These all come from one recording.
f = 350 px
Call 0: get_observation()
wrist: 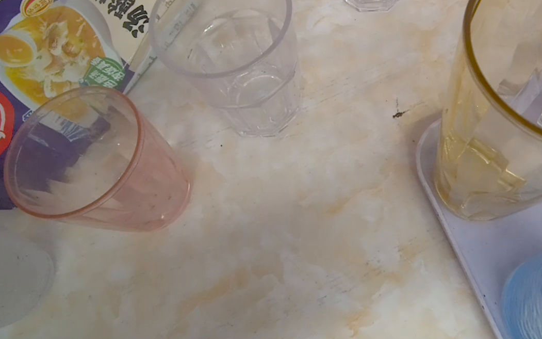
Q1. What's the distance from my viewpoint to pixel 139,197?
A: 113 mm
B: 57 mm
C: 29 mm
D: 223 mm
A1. D

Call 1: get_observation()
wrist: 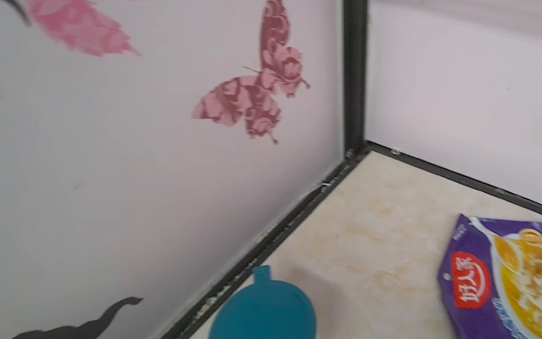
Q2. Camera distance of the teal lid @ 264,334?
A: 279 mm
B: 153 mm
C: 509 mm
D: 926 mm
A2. A

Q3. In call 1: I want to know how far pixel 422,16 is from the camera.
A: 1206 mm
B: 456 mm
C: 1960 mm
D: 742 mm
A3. B

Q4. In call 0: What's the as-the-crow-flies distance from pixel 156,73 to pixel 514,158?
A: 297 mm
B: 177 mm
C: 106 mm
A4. A

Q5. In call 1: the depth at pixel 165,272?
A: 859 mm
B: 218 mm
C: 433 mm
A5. C

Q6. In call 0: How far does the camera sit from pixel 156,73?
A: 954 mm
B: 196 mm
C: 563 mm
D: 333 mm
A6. D

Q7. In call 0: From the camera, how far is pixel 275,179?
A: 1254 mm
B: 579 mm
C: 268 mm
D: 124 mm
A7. C

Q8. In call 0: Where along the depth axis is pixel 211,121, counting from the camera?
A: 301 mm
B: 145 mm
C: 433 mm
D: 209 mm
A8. A

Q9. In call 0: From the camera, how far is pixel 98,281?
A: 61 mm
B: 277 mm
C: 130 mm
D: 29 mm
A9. B

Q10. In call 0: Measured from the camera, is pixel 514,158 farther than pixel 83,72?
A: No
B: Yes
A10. A

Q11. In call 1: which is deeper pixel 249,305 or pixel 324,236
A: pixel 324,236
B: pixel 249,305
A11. A

